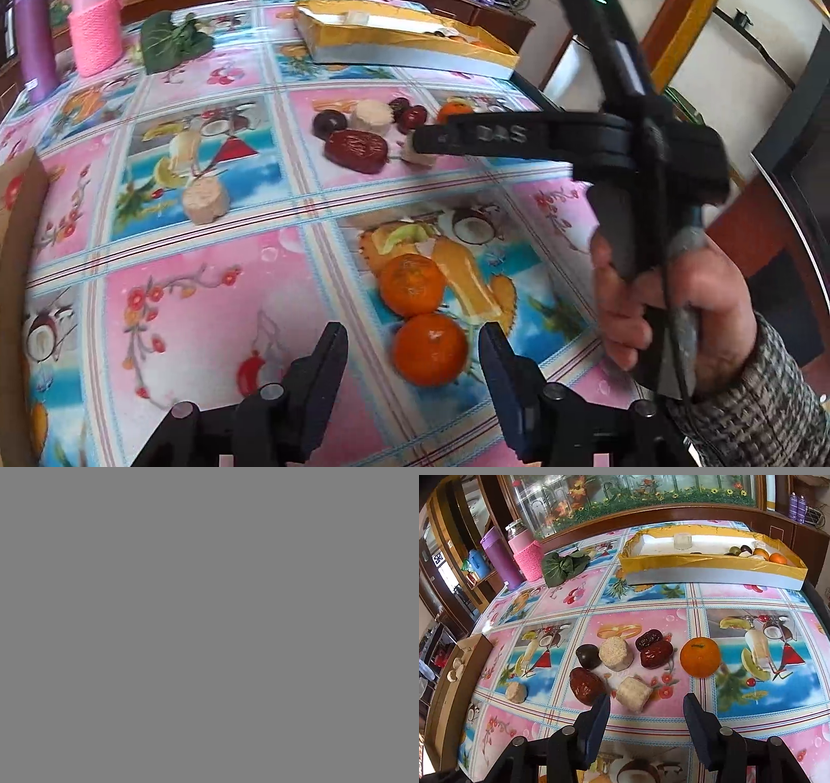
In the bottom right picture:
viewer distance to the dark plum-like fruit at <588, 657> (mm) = 170
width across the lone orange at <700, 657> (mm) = 35
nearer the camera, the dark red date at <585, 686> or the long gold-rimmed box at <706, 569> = dark red date
